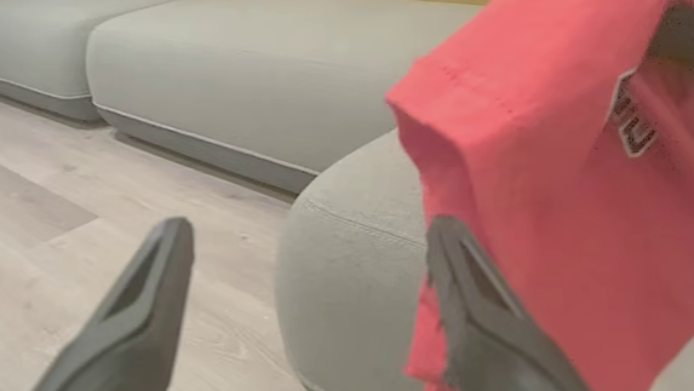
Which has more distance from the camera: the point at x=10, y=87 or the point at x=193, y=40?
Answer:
The point at x=10, y=87.
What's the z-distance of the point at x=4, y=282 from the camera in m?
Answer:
1.1 metres.
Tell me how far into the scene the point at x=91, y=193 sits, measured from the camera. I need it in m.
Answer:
1.5 metres.
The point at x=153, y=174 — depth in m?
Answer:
1.5 metres.
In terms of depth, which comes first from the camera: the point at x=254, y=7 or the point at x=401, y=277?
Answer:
The point at x=401, y=277.
